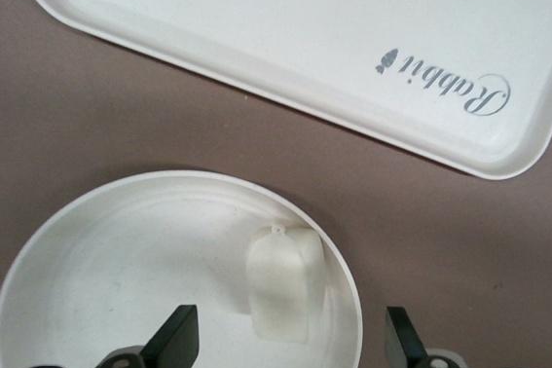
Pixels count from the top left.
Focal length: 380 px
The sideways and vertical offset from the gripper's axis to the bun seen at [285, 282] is 0.5 cm to the left and 1.2 cm up.
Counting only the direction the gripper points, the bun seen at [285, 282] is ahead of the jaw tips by 3.3 cm.
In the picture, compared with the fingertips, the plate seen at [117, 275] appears higher.
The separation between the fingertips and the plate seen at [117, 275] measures 11.8 cm.
